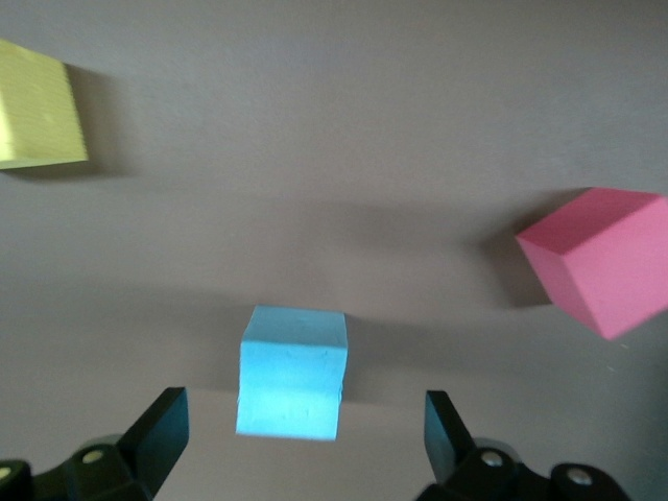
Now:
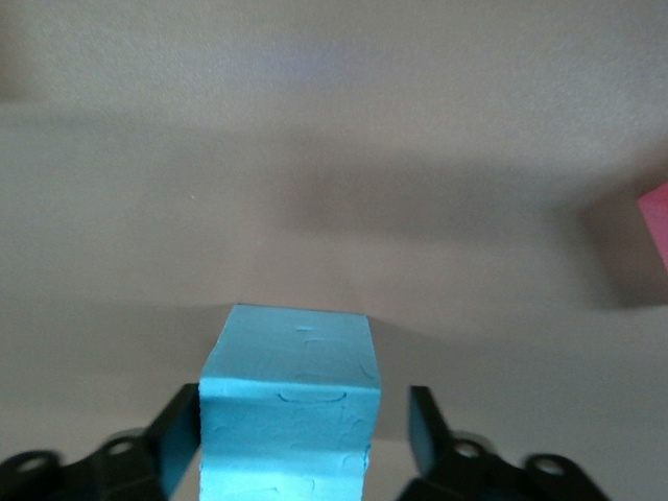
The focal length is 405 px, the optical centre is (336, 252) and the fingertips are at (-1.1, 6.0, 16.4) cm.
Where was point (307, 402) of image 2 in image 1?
[304, 357]
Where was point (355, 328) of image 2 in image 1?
[335, 319]
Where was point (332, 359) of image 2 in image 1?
[319, 334]
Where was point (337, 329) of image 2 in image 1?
[324, 320]
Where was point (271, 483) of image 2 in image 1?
[282, 411]
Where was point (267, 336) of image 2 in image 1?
[279, 322]
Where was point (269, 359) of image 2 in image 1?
[281, 333]
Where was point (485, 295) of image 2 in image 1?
[422, 298]
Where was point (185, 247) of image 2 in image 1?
[225, 267]
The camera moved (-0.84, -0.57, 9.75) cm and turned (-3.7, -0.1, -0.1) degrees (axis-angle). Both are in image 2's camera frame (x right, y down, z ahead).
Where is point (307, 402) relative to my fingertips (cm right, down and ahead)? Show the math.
Match in image 1: (304, 357)
Lens distortion: small
With the camera's turn undone = (304, 357) rotated by (3.7, 0.1, 0.1) degrees = (305, 329)
Parallax in y = 329 − 402 = -73 px
Pixels from centre = 329 − 252 = 77 px
Depth = (focal length × move down − pixels from centre × move ahead) / parallax = (405 × (-0.57) − 77 × 9.75) / (-73) = (-230.85 − 750.75) / (-73) = -981.6 / (-73) = 13.4 cm
Right of the camera = (x − centre x) × depth / focal length = (307 − 336) × 13.4 / 405 = -1.0 cm
Down from the camera = (y − centre y) × depth / focal length = (402 − 252) × 13.4 / 405 = 5.0 cm
From the fingertips = (right, down, depth) − fingertips = (-1.0, 5.0, 13.4) − (-1.1, 6.0, 16.4) = (0.1, -1.0, -3.0) cm
Is that point where the fingertips would close? maybe
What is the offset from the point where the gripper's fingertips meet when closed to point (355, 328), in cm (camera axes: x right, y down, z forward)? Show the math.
Match in image 1: (335, 319)
Lens distortion: small
With the camera's turn undone = (335, 319) rotated by (3.7, 0.1, 0.1) degrees = (336, 292)
Parallax in y = 292 − 328 = -36 px
Pixels from centre = 292 − 252 = 40 px
Depth = (focal length × move down − pixels from centre × move ahead) / parallax = (405 × (-0.57) − 40 × 9.75) / (-36) = (-230.85 − 390) / (-36) = -620.85 / (-36) = 17.2 cm
Right of the camera = (x − centre x) × depth / focal length = (355 − 336) × 17.2 / 405 = 0.8 cm
Down from the camera = (y − centre y) × depth / focal length = (328 − 252) × 17.2 / 405 = 3.2 cm
From the fingertips = (right, down, depth) − fingertips = (0.8, 3.2, 17.2) − (-1.1, 6.0, 16.4) = (1.9, -2.8, 0.8) cm
Is that point where the fingertips would close? no
